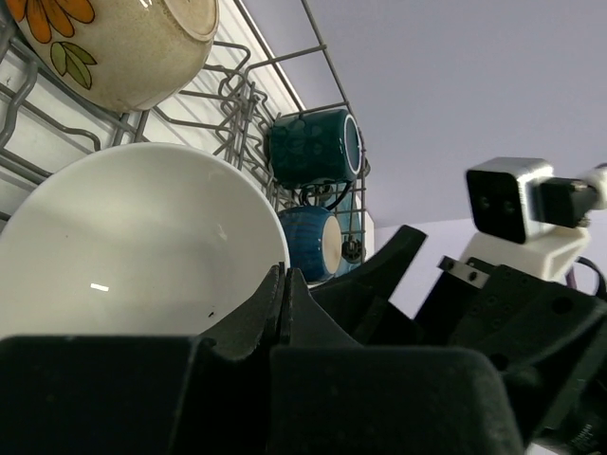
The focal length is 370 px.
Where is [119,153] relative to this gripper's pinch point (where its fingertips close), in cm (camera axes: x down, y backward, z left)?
(-5.1, -0.9, 7.2)

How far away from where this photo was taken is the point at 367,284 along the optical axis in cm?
23.0

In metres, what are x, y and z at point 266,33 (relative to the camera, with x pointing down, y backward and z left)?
(-0.242, -0.454, 0.044)

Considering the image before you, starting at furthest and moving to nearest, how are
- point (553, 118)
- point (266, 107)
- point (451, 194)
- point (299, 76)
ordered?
point (451, 194), point (553, 118), point (299, 76), point (266, 107)

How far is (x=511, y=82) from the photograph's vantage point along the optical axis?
1.662ft

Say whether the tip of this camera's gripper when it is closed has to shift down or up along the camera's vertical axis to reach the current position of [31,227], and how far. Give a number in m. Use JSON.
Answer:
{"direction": "up", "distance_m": 0.019}

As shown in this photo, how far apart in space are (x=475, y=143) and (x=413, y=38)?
0.263m

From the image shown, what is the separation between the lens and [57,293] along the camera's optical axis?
0.160 metres

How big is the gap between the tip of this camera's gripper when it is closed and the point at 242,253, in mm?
54

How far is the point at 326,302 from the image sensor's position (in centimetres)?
22.1

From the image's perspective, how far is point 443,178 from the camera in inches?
29.52

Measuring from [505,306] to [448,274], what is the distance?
0.057 m

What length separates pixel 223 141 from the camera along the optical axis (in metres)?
0.352

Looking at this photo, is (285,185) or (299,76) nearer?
(285,185)

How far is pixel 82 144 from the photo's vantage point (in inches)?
8.49

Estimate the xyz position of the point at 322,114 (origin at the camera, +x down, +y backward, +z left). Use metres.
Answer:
(-0.131, -0.418, -0.023)

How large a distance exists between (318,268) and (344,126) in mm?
155

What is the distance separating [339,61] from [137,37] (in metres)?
0.356

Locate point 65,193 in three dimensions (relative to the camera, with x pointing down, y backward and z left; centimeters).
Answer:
(-1.5, -15.4, 9.9)

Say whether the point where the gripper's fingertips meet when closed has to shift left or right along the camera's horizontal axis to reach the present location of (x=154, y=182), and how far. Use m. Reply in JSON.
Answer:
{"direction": "left", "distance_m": 0.066}

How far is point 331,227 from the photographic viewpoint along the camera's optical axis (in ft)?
1.302

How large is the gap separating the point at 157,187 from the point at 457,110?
20.34 inches

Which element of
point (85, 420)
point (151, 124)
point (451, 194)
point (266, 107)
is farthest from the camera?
point (451, 194)

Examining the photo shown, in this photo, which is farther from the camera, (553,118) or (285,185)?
(553,118)

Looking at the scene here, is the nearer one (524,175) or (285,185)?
(524,175)

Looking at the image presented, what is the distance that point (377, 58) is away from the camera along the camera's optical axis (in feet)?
1.584

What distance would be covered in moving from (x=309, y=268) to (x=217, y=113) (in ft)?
0.575
